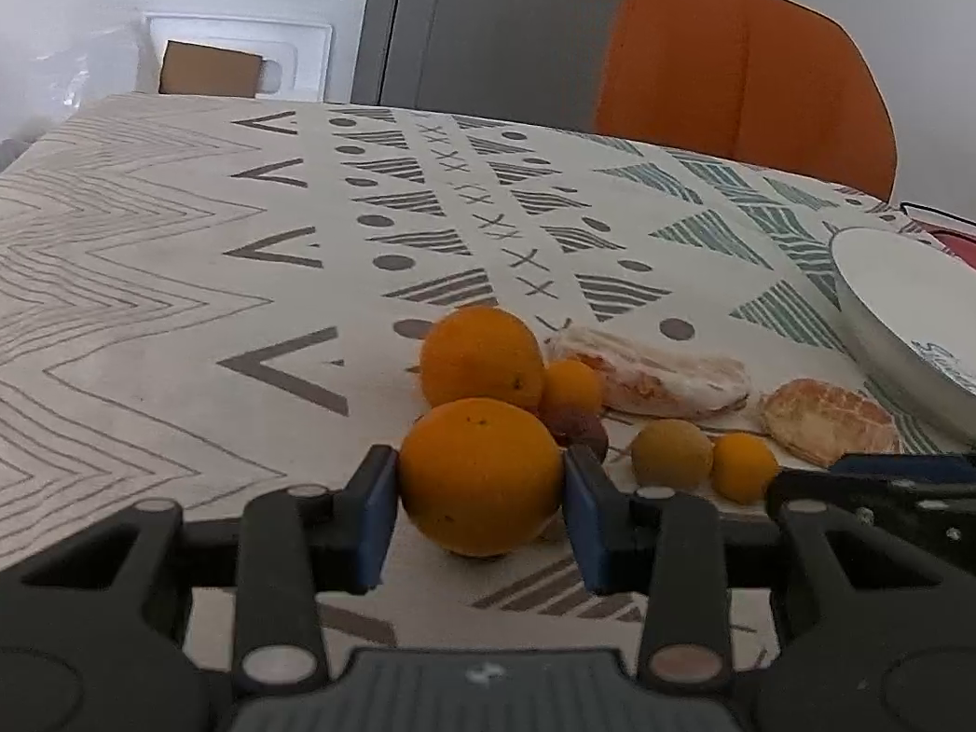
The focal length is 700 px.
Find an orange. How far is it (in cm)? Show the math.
Pixel: (483, 350)
Endpoints: (419, 355), (541, 360)
Apparent size = sqrt((541 - 419)^2 + (360 - 355)^2) = 122 px
Actual size ≈ 3.9 cm
Depth = focal length * actual size / apparent size = 700 * 3.9 / 122 = 22.4 cm
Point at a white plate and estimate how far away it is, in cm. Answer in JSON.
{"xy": [928, 324], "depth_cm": 37.5}
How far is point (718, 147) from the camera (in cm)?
84.0
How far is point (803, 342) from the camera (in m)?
0.328
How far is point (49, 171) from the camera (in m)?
0.320
